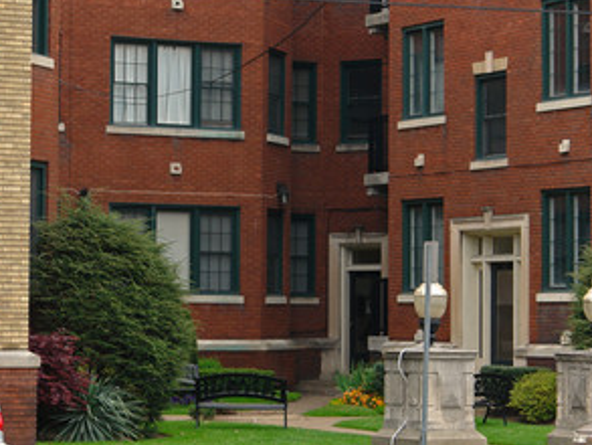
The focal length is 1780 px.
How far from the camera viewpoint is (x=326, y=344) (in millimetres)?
38611

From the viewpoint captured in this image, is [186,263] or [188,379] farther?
[186,263]

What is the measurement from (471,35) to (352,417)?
751cm

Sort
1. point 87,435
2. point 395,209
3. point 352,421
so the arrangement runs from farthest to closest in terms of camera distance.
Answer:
point 395,209 > point 352,421 > point 87,435

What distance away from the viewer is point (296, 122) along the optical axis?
127 ft

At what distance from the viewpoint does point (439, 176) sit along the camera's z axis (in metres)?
33.8

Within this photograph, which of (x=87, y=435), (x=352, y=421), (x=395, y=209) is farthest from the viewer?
(x=395, y=209)

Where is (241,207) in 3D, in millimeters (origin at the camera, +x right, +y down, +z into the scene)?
(-1116, -311, 36636)

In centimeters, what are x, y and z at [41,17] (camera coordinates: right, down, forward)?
(-387, -312, 2730)

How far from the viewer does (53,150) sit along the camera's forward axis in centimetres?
2775

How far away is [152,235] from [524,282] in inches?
309

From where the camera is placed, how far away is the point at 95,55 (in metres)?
35.4

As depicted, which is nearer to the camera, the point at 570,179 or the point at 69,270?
the point at 69,270

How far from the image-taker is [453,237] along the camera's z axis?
33254mm

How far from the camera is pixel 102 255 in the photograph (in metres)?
25.2

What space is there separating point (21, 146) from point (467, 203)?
41.8ft

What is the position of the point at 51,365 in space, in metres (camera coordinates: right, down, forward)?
(-3.24, 1.89, 23.86)

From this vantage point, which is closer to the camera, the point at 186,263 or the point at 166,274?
the point at 166,274

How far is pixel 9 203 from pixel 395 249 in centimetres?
1414

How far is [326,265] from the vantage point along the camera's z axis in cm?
3882

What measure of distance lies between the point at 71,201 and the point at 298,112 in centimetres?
1283

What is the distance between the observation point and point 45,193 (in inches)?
1090

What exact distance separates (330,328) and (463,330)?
6.12m
